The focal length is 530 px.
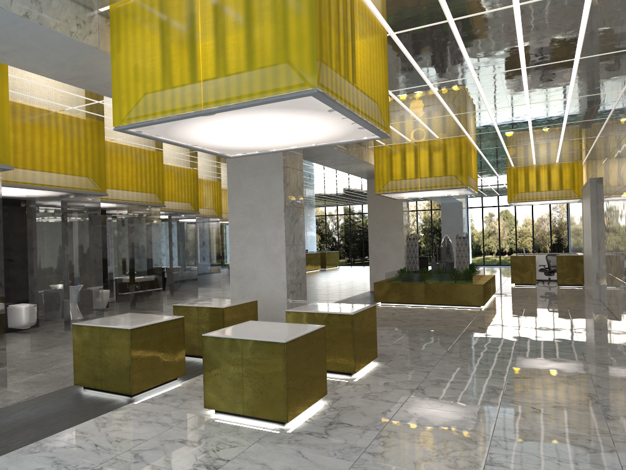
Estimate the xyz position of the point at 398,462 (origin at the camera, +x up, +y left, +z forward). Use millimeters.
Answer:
(-2491, -895, 6167)

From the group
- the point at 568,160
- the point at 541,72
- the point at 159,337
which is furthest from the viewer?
the point at 568,160

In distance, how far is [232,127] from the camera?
7.77 meters

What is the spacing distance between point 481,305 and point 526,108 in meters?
6.87

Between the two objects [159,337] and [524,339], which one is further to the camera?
[524,339]

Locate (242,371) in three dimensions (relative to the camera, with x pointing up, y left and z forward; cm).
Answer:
(-185, 95, 721)

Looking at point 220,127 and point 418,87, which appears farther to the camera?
point 418,87

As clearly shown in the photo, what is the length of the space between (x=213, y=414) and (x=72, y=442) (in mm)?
2056

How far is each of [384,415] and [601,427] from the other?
8.45ft

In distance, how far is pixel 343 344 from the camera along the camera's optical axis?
32.4 feet

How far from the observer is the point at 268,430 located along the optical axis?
22.7ft

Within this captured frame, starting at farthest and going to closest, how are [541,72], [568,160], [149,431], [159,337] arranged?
[568,160], [541,72], [159,337], [149,431]

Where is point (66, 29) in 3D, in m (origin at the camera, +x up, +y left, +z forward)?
(2.83, 3.31, 6.79)

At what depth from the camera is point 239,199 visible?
1405cm

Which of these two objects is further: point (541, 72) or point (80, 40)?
point (541, 72)

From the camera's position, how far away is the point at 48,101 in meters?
11.5

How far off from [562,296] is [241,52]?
21.2 meters

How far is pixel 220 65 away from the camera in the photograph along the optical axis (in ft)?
21.8

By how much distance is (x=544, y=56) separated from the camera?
11.7 metres

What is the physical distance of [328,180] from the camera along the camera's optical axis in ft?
102

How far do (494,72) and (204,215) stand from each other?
17.8m

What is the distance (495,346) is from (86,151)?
10.9 m

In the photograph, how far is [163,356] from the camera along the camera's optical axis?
8714mm
